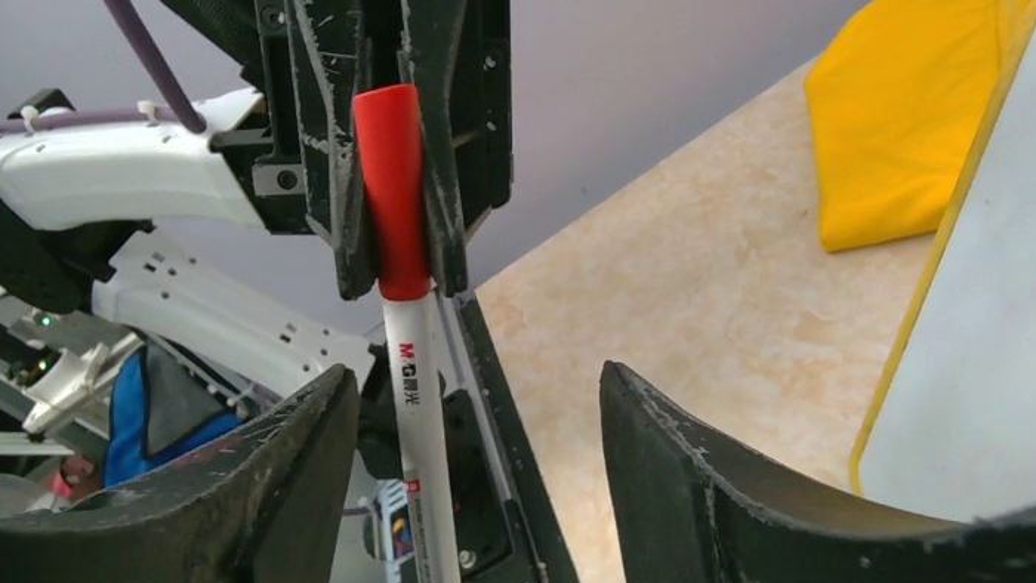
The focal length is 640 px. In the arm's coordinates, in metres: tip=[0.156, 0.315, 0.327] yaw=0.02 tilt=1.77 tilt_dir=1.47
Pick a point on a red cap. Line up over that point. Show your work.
Red cap: at (385, 107)
Spot straight below the gripper: (480, 376)
Error right in the picture ≈ 0.017 m, ignoring height (the point only appears left of the landing spot because of the viewpoint)
Error up in the picture ≈ 0.005 m
Picture right, in the arm's axes = (cos(yaw), sin(yaw)) = (cos(0.02), sin(0.02)) = (1.000, 0.020)
Picture up, in the arm's axes = (-sin(yaw), cos(yaw)) = (-0.020, 1.000)
Move = error right × picture right + error up × picture up = 0.017 × (1.000, 0.020) + 0.005 × (-0.020, 1.000) = (0.017, 0.005) m
New position = tip + move = (0.156, 0.315) + (0.017, 0.005) = (0.173, 0.320) m
Length of the move = √(0.017² + 0.005²) = 0.018 m
Lined up before moving (within 0.02 m)? 0.018 < 0.02, so yes
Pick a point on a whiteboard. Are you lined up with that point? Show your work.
Whiteboard: at (996, 440)
Spot straight below the gripper: (480, 376)
Error right in the picture ≈ 0.137 m
Error up in the picture ≈ 0.076 m, ignoring height (the point only appears below the landing spot because of the viewpoint)
Picture right, in the arm's axes = (cos(yaw), sin(yaw)) = (cos(0.02), sin(0.02)) = (1.000, 0.020)
Picture up, in the arm's axes = (-sin(yaw), cos(yaw)) = (-0.020, 1.000)
Move = error right × picture right + error up × picture up = 0.137 × (1.000, 0.020) + 0.076 × (-0.020, 1.000) = (0.135, 0.079) m
New position = tip + move = (0.156, 0.315) + (0.135, 0.079) = (0.291, 0.394) m
Length of the move = √(0.135² + 0.079²) = 0.156 m
Lined up (within 0.02 m)? 0.156 ≥ 0.02, so no
